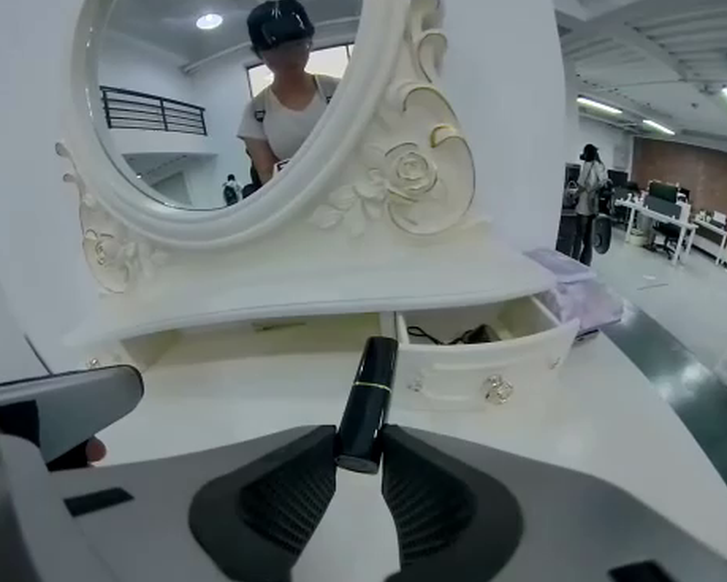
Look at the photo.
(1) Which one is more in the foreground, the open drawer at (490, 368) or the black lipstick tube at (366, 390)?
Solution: the black lipstick tube
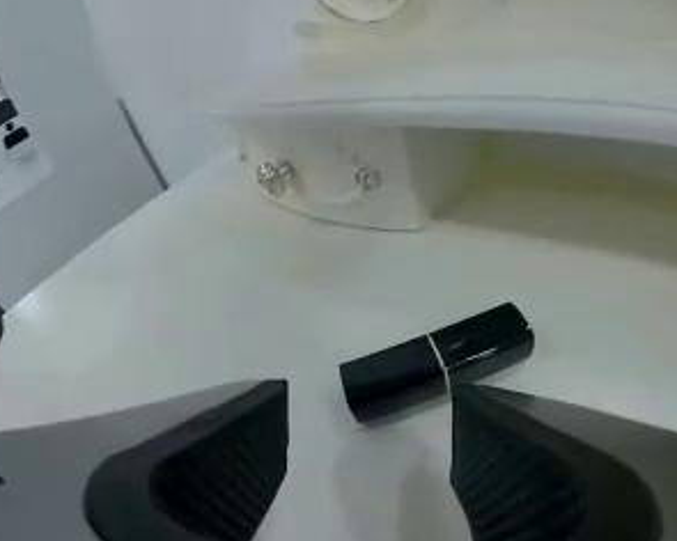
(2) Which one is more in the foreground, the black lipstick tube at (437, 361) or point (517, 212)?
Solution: the black lipstick tube at (437, 361)
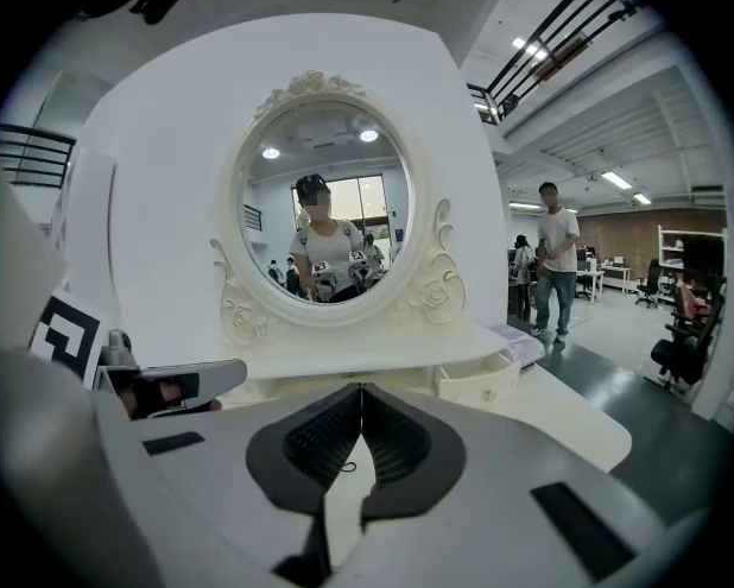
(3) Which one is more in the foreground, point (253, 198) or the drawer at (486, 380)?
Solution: the drawer at (486, 380)
